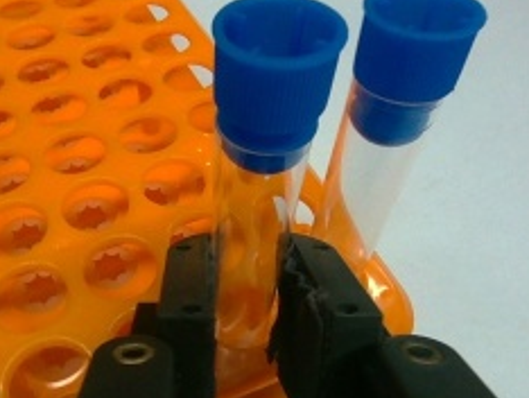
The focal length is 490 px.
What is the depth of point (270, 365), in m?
0.095
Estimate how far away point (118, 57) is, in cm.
17.8
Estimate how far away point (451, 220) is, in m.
0.194
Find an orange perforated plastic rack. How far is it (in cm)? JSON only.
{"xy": [32, 143], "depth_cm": 14.9}
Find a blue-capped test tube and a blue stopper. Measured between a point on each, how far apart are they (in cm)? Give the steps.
Blue-capped test tube: at (279, 30), depth ≈ 5.9 cm
Blue stopper: at (421, 26), depth ≈ 7.0 cm
Offset in the image plane ≈ 2.3 cm
Depth offset = 7.0 − 5.9 = 1.1 cm
Straight-line distance = √(offset in the image plane² + depth offset²) = √(2.3² + 1.1²) = 2.5 cm
